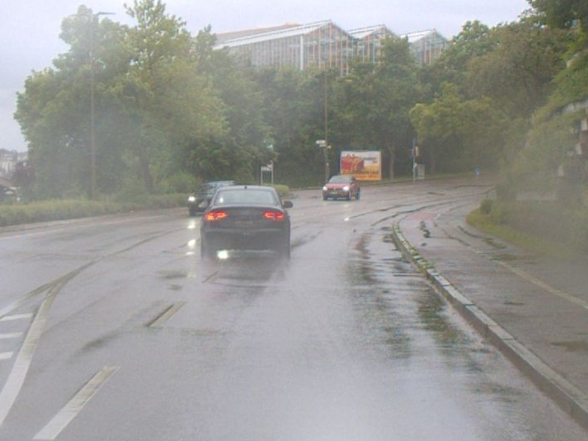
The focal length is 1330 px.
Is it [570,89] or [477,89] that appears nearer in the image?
[570,89]

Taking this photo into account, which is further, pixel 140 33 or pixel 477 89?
pixel 140 33

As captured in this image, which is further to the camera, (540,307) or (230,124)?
(230,124)

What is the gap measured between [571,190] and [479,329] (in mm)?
20307

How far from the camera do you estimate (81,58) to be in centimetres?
5884

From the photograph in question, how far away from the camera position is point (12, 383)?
9259 mm

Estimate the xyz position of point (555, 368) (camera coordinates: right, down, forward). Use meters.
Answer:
(1.92, 1.03, 9.89)

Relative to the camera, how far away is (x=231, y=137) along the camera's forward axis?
248 ft

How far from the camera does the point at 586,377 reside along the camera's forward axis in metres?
9.32

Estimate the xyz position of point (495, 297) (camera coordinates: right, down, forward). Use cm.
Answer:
(233, 84, 1551)

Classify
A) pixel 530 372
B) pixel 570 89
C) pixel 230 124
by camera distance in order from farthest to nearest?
1. pixel 230 124
2. pixel 570 89
3. pixel 530 372

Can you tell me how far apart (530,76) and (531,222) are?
18364 millimetres

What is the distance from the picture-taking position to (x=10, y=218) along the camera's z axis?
38.5 metres

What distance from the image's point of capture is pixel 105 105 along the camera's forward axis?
57547mm

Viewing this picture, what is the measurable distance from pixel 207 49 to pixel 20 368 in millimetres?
67658

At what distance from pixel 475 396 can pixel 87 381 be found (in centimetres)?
274

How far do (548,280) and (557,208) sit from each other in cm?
1445

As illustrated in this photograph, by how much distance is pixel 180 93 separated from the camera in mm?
62602

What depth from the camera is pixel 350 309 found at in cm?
1519

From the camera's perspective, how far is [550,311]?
45.5ft

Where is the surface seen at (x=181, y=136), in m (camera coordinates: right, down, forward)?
(-5.84, -4.16, 68.50)

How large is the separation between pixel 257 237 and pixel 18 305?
33.0 ft

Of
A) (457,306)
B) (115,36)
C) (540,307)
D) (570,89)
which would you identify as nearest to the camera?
(540,307)
